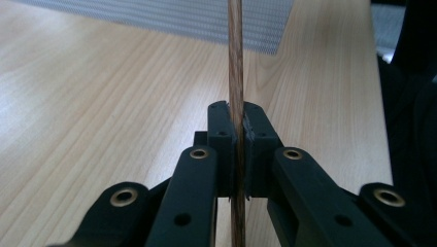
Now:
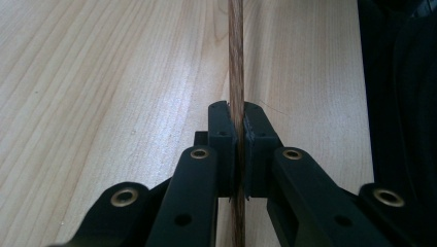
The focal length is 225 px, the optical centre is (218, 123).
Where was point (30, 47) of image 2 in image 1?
[110, 82]
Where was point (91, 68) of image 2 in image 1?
[155, 101]
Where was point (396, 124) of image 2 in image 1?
[419, 175]
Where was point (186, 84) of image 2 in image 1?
hidden
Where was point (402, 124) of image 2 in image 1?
[425, 175]
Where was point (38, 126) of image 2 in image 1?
[111, 142]
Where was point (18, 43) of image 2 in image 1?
[102, 78]
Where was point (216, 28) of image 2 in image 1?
[258, 78]
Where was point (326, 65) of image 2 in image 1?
[351, 115]
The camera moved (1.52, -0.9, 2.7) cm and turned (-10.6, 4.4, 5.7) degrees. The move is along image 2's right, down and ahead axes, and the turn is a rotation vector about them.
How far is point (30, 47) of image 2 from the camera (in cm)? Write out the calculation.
Same point in image 1: (110, 82)
Lens distortion: small
Corrected for the turn = (110, 82) rotated by (10.6, -4.4, -5.7) degrees = (76, 47)
Shift in x = 76 − 30 = 46 px
Pixels from centre = 76 − 218 = -142 px
Depth = (focal length × move right − pixels from centre × move ahead) / shift = (225 × 1.52 − (-142) × 2.7) / 46 = (342 − (-383.4)) / 46 = 725.4 / 46 = 15.8 cm
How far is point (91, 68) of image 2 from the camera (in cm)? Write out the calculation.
Same point in image 1: (155, 101)
Lens distortion: small
Corrected for the turn = (155, 101) rotated by (10.6, -4.4, -5.7) degrees = (129, 64)
Shift in x = 129 − 91 = 38 px
Pixels from centre = 129 − 218 = -89 px
Depth = (focal length × move right − pixels from centre × move ahead) / shift = (225 × 1.52 − (-89) × 2.7) / 38 = (342 − (-240.3)) / 38 = 582.3 / 38 = 15.3 cm
